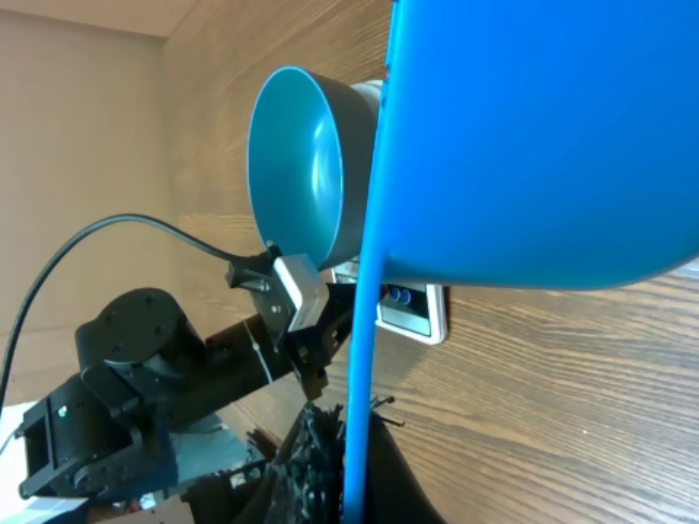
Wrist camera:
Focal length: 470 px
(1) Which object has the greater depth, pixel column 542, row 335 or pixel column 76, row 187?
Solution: pixel column 76, row 187
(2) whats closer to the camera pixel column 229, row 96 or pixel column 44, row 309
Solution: pixel column 229, row 96
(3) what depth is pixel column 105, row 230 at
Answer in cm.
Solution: 105.5
